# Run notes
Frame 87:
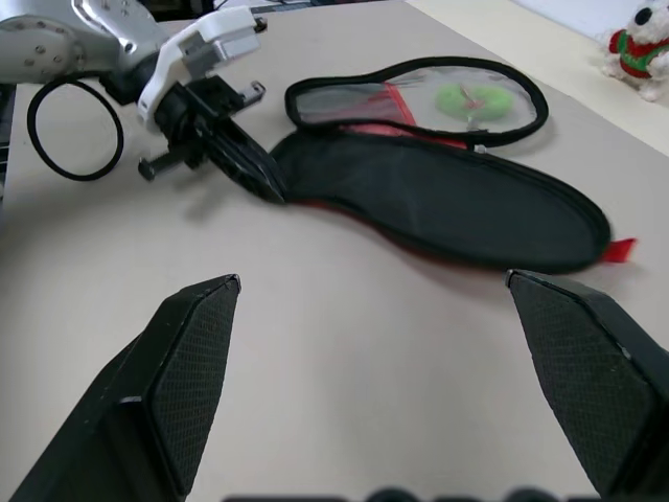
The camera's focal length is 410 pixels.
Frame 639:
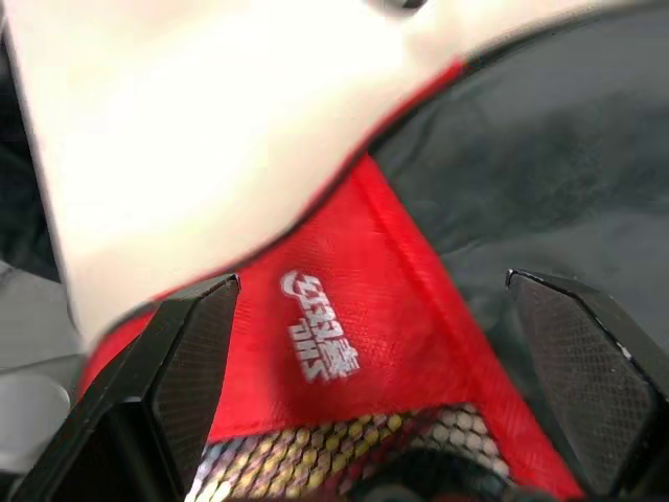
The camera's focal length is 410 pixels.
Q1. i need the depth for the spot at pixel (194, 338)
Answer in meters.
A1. 0.074

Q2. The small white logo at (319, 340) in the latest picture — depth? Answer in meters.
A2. 0.129

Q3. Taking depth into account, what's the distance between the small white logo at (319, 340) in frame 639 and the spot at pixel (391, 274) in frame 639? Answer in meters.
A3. 0.032

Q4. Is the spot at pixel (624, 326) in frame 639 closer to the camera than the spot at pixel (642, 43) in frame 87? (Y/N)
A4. Y

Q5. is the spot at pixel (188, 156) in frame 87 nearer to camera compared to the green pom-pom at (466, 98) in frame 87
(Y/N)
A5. Y

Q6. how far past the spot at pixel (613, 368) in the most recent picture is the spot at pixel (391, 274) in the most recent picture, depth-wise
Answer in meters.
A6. 0.072

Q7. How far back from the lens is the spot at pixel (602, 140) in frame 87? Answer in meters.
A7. 0.393

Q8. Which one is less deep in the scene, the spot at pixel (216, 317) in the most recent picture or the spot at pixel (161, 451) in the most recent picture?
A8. spot at pixel (161, 451) in the most recent picture

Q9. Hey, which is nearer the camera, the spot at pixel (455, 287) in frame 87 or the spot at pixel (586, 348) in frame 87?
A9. spot at pixel (586, 348) in frame 87

